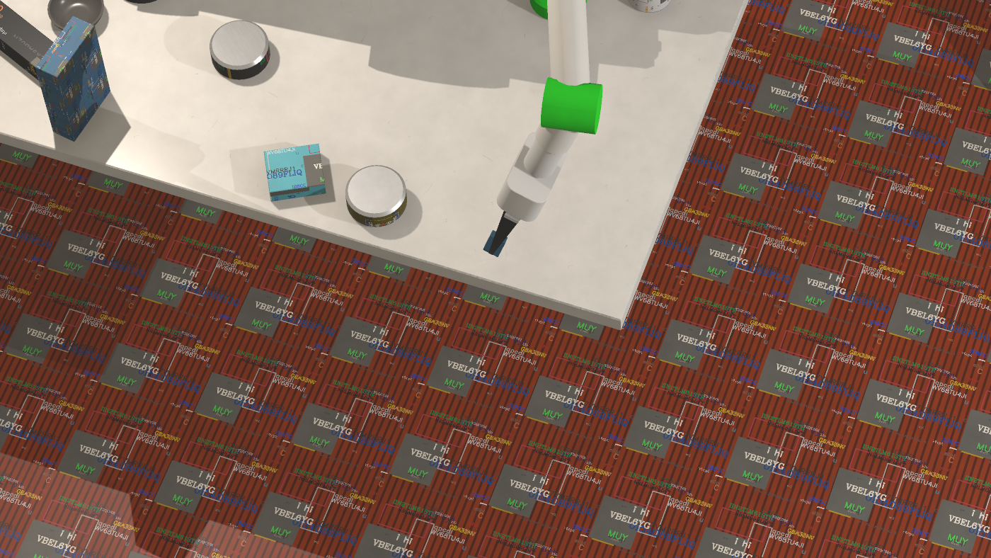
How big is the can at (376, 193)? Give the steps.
Real span ≈ 9.0 cm
Opposite edges: (376, 165), (376, 226)
Span in pixels = 226 − 165 = 61 px
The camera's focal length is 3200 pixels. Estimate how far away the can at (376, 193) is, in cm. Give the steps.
Depth = focal length × real span ÷ span in pixels = 3200 × 9.0 ÷ 61 = 472.1 cm
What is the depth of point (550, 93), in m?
4.033
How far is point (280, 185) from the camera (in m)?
4.474
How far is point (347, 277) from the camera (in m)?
5.131
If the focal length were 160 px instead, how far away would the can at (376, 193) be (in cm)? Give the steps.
Depth = focal length × real span ÷ span in pixels = 160 × 9.0 ÷ 61 = 23.6 cm
